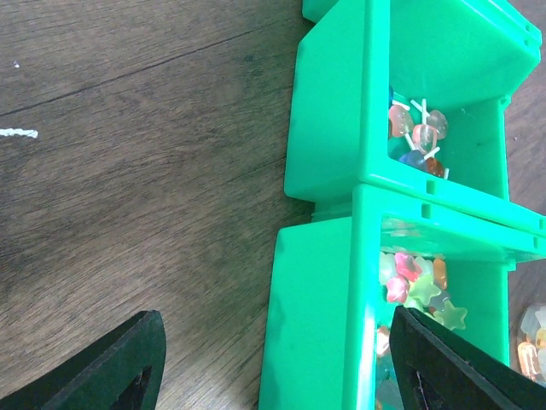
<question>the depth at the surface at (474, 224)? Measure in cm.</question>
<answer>15.1 cm</answer>
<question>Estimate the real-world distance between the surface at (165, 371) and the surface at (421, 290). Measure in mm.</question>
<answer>194 mm</answer>
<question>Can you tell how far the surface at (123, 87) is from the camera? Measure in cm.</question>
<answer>15.9 cm</answer>
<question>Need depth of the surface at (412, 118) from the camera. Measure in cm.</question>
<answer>25.4 cm</answer>
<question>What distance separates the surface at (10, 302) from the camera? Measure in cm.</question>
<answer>12.8 cm</answer>
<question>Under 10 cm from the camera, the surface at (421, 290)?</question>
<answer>no</answer>
